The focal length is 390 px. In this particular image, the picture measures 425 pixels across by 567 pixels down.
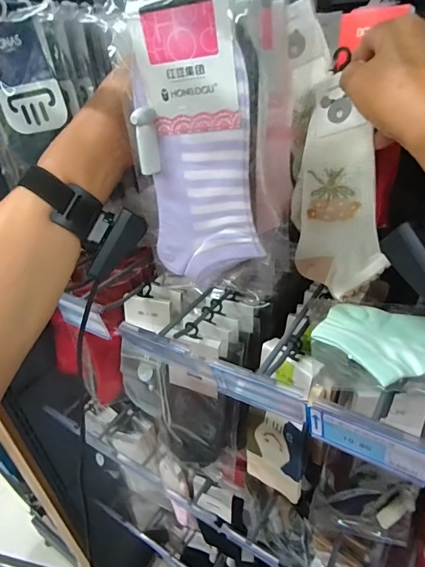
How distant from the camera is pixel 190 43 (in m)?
0.260

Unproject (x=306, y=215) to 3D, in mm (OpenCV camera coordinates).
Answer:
(92, -67, 383)

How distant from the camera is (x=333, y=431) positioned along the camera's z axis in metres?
0.298

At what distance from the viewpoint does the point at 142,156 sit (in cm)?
30.6

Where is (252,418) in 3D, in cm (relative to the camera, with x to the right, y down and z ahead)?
(4.8, 16.0, 47.3)

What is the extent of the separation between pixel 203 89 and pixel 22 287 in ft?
0.652

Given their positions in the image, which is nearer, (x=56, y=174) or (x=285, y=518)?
(x=56, y=174)

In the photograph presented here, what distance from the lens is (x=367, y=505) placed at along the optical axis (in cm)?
44.8

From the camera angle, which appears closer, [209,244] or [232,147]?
[232,147]

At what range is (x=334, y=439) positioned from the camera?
0.301 meters

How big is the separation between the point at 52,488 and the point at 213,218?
0.717 m

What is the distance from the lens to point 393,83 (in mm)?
242

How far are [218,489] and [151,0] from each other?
0.606m

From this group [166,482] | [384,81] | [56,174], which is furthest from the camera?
[166,482]

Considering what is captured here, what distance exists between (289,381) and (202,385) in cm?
10.9

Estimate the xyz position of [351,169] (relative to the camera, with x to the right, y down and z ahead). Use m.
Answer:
(0.123, -0.102, 0.346)

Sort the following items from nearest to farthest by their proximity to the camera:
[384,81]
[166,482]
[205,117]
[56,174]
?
[384,81] < [205,117] < [56,174] < [166,482]

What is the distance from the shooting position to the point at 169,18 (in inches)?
10.06

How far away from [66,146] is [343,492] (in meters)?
0.437

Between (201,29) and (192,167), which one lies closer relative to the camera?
(201,29)

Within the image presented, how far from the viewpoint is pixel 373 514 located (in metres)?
0.442

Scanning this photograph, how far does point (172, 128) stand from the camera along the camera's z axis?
295 mm

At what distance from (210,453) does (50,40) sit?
49.7 centimetres
